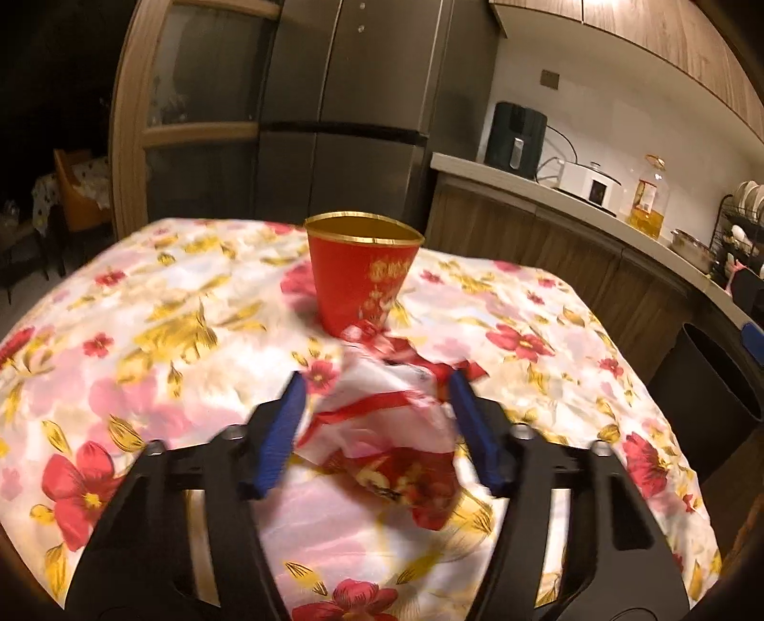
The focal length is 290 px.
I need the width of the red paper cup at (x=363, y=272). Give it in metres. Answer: 0.071 m
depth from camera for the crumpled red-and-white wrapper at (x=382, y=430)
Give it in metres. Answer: 0.101 m
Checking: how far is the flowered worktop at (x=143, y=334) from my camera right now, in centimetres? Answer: 16.7 cm
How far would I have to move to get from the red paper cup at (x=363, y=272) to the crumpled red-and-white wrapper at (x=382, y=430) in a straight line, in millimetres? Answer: 111 mm
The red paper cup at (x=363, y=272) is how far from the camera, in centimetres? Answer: 18.8 cm
